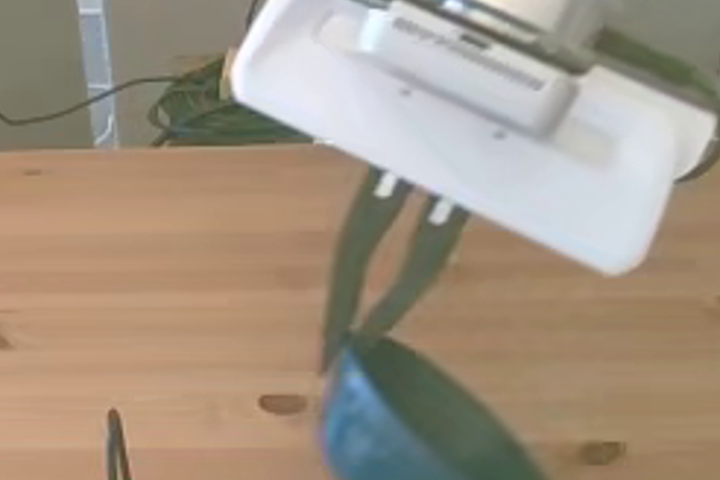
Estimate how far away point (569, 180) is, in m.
0.496
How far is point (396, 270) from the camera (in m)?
0.524
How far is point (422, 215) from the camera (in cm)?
52.0
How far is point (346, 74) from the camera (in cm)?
51.8
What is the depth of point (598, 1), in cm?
48.1
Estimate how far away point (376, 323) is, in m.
0.528
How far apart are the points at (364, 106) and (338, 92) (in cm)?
1.4
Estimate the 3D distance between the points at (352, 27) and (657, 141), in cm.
13.9
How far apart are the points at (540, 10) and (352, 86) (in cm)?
8.8
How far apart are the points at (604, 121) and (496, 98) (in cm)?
4.6
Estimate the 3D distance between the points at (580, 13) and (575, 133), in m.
0.052
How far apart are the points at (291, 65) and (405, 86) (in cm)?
5.3
